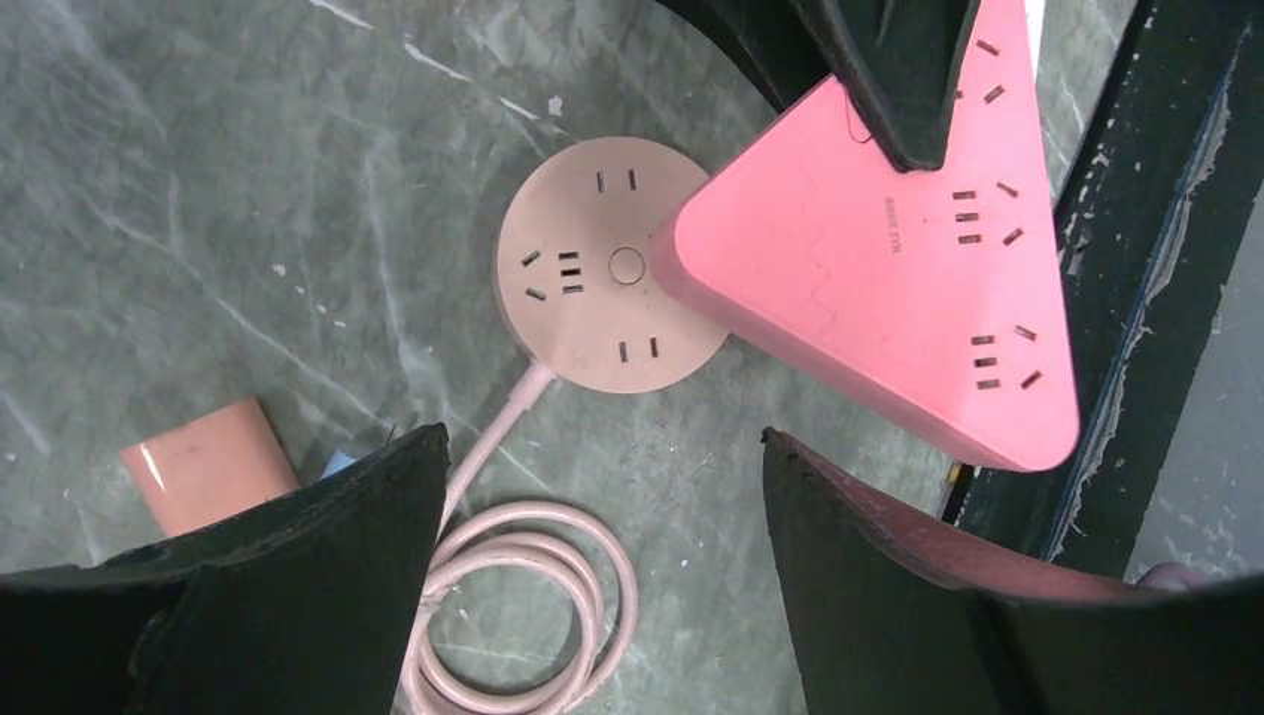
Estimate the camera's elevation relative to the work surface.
The lens's height over the work surface is 10.8 inches.
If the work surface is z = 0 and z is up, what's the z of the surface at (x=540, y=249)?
The surface at (x=540, y=249) is 1.1 inches above the work surface.
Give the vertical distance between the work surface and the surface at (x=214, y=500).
Measured up from the work surface, the surface at (x=214, y=500) is at 1.1 inches.
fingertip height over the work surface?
The tool tip's height over the work surface is 5.1 inches.
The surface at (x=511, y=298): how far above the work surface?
Relative to the work surface, the height of the surface at (x=511, y=298) is 1.2 inches.
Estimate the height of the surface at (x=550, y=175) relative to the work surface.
The surface at (x=550, y=175) is 1.1 inches above the work surface.
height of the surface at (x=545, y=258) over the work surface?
Relative to the work surface, the height of the surface at (x=545, y=258) is 1.1 inches.
